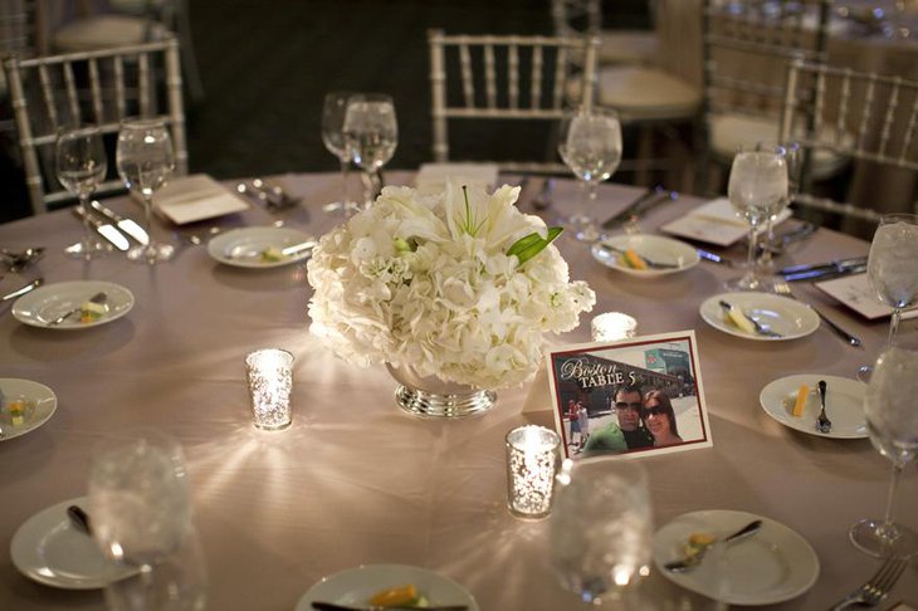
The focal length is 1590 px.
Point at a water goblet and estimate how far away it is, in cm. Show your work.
Position in the image: (893, 269)
Opposite edges: (865, 381), (901, 214)
Size in the image = sqrt((901 - 865)**2 + (381 - 214)**2) = 171 px
Actual size ~ 20.3 cm
Depth = focal length * actual size / size in the image = 1590 * 20.3 / 171 = 188.8 cm
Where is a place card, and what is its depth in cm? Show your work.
Position in the image: (629, 396)
Opposite edges: (551, 396), (703, 396)
Size in the image = 703 - 551 = 152 px
Actual size ~ 16.9 cm
Depth = focal length * actual size / size in the image = 1590 * 16.9 / 152 = 176.8 cm
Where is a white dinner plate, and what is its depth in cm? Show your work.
Position in the image: (740, 560)
Opposite edges: (654, 543), (818, 573)
Size in the image = sqrt((818 - 654)**2 + (573 - 543)**2) = 167 px
Actual size ~ 16.5 cm
Depth = focal length * actual size / size in the image = 1590 * 16.5 / 167 = 157.1 cm
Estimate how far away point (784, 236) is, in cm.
236.6
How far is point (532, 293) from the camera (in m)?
1.735
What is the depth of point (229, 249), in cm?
230.0
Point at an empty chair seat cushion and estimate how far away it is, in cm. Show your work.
Position in the image: (768, 133)
Opposite edges: (708, 126), (846, 156)
Size in the image = sqrt((846 - 708)**2 + (156 - 126)**2) = 141 px
Actual size ~ 33.9 cm
Depth = focal length * actual size / size in the image = 1590 * 33.9 / 141 = 382.3 cm
